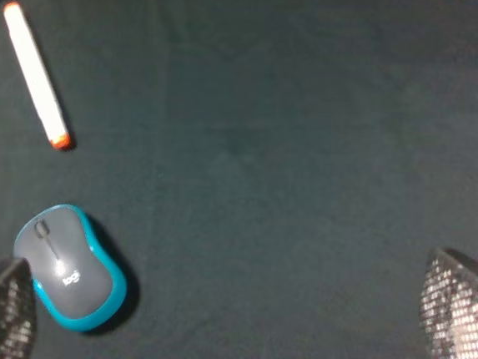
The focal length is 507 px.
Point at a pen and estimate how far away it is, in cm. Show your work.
Location: (37, 75)
Edges: (25, 80), (48, 72)
Span in the image = √((48 - 25)² + (80 - 72)²) = 24 px
True span ≈ 2.1 cm
Depth = focal length · true span / span in the image = 507 · 2.1 / 24 = 44.4 cm
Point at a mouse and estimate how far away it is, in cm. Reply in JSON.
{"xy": [70, 266], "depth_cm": 35.2}
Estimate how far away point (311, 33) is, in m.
0.46
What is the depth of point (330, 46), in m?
0.45
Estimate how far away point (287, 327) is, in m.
0.36
